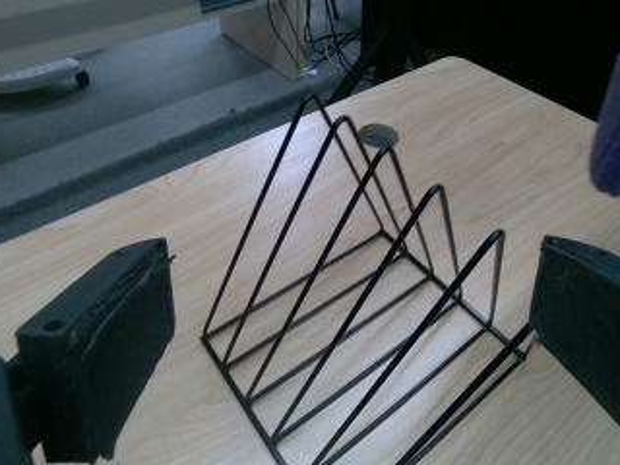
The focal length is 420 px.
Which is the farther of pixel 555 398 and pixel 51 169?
pixel 51 169

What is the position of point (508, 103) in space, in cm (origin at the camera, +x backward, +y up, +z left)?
(-56.2, 17.2, -26.5)

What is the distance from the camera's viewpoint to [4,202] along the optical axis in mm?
1211

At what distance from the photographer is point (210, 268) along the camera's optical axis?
0.368 meters

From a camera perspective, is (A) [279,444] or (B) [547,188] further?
(B) [547,188]

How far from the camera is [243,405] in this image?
28.9cm

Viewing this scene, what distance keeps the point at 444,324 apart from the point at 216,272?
7.72 inches

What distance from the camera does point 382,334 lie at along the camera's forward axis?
13.06 inches

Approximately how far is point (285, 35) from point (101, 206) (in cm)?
145.4

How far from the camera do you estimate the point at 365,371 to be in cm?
31.0

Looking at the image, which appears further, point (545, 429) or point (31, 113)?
point (31, 113)

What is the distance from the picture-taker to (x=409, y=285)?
363 millimetres

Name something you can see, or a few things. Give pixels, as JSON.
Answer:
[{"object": "rack", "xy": [361, 291]}]

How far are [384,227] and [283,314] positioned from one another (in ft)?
0.440

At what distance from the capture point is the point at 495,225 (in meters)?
0.412

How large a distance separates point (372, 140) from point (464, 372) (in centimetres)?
29.6

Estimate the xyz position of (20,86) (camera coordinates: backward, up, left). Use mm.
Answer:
(-1481, 522, 1035)

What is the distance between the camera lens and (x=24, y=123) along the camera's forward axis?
147.3 centimetres
